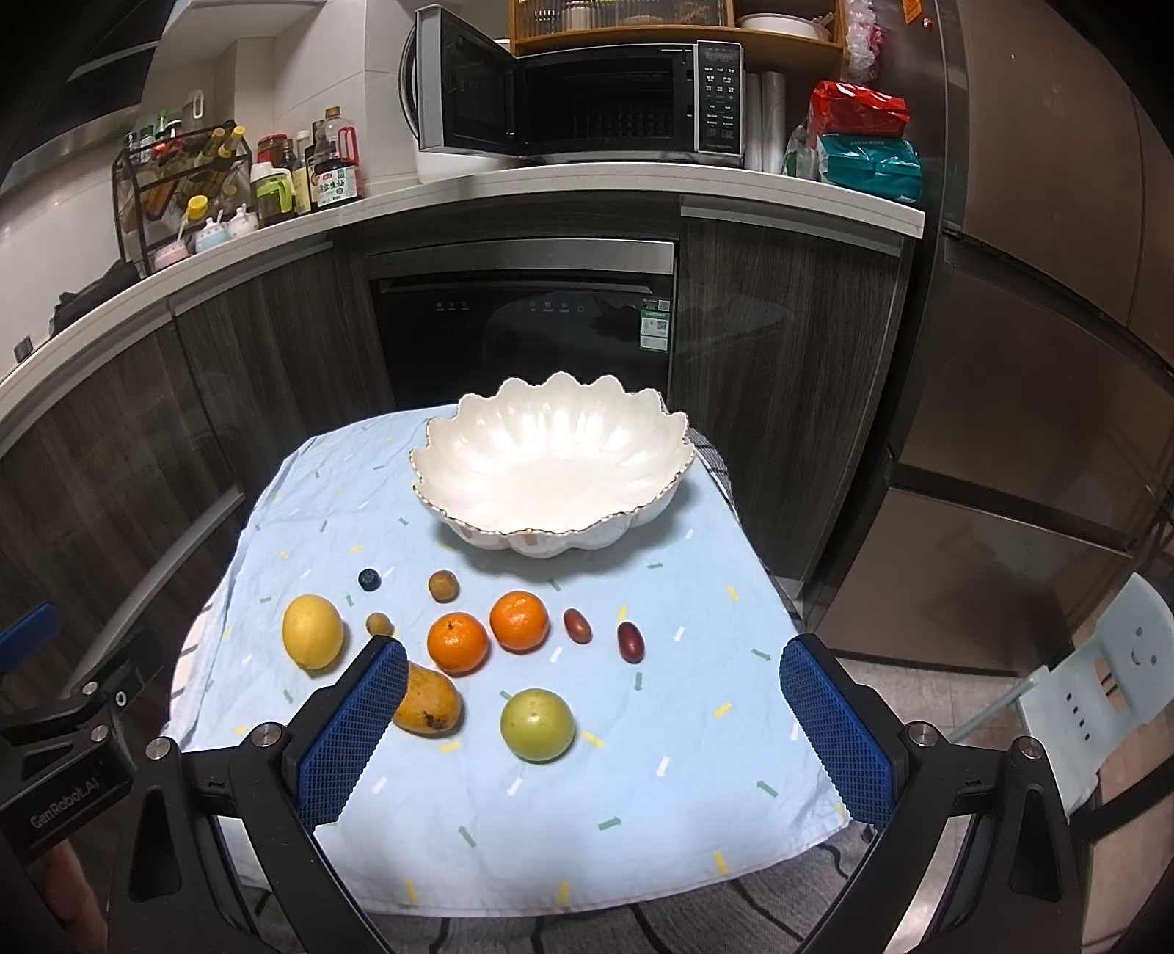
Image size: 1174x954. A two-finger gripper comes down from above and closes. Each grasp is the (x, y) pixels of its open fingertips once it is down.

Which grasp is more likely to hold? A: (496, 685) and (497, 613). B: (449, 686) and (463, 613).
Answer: B

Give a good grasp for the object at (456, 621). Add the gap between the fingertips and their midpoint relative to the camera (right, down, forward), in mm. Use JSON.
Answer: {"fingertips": [[448, 693], [471, 608]], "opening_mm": 78, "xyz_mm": [-101, 107, 322]}

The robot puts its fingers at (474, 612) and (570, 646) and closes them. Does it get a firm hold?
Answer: Yes

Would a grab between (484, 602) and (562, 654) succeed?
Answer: Yes

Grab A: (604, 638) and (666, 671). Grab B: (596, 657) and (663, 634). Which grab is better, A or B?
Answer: B

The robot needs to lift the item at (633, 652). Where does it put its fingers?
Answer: [[619, 616], [646, 673]]

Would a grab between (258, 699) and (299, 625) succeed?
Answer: No

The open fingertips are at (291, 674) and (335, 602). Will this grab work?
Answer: Yes

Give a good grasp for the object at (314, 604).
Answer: [[287, 677], [340, 599]]

